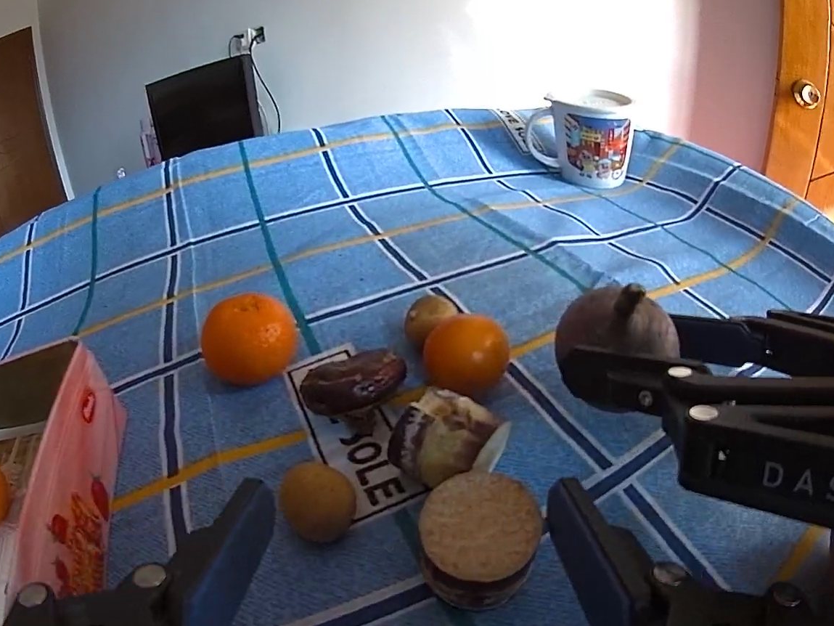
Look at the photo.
The real width of the small brown fruit seen at 315,496 is roughly 2.5 centimetres.
From the lens, the printed mug seen at 594,123 is about 35.5 centimetres away.
The small brown fruit seen at 315,496 appears at a camera distance of 13.2 centimetres.
The distance from the camera to the dark fruit seen at 622,319 comes out to 13.8 centimetres.
